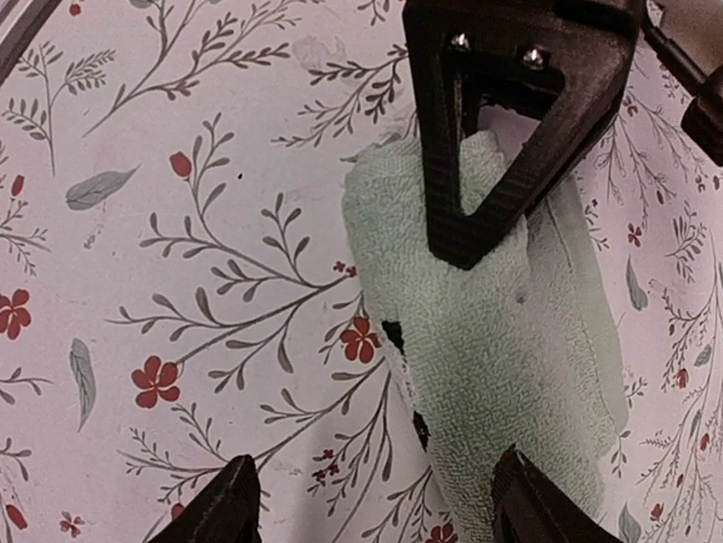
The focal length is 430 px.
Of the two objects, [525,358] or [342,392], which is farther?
[342,392]

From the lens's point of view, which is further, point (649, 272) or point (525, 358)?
point (649, 272)

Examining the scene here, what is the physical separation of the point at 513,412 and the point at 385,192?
3.05 inches

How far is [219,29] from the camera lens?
0.505 feet

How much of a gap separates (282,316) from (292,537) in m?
0.082

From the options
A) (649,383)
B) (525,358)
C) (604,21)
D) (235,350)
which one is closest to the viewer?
(604,21)

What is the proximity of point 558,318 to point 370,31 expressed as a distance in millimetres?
148

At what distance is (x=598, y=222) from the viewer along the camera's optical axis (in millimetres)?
184

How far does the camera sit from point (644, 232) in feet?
0.629

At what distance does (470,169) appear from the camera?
0.121 metres

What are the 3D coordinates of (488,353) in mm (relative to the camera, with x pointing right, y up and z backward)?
(37, -24, -118)

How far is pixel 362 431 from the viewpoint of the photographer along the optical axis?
14.4 cm

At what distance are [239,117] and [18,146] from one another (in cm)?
9.5

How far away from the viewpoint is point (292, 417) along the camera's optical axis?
140mm

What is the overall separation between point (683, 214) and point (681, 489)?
166 millimetres

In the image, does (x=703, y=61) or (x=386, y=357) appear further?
(x=386, y=357)

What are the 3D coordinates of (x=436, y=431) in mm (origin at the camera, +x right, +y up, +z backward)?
(23, -49, -124)

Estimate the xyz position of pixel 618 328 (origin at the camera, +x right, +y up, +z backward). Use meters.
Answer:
(0.123, -0.028, -0.177)

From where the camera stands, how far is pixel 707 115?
0.088 metres

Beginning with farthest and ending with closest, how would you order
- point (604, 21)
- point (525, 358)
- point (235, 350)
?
point (235, 350) → point (525, 358) → point (604, 21)

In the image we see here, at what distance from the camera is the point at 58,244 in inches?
5.04

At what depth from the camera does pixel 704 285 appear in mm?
201

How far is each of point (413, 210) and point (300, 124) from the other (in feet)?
0.204
